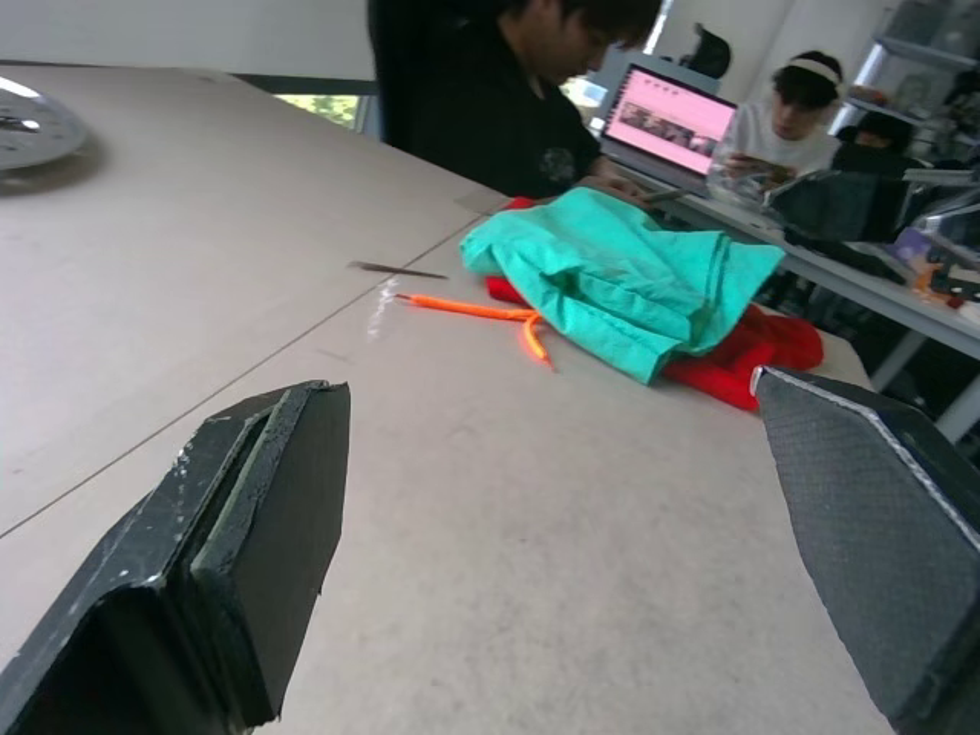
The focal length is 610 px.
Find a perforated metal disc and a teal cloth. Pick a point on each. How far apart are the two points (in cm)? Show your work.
Perforated metal disc: at (39, 130), depth: about 39.5 cm
Teal cloth: at (637, 291), depth: about 39.1 cm
Difference in the image plane: about 41.0 cm
Depth difference = 39.5 - 39.1 = 0.4 cm
Total distance = sqrt(difference in the image plane^2 + depth difference^2) = sqrt(41.0^2 + 0.4^2) = 41.0 cm
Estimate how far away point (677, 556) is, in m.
0.258
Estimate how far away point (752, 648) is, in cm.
22.7
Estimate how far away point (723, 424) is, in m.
0.378
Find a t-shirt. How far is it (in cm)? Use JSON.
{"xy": [481, 123], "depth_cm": 89.3}
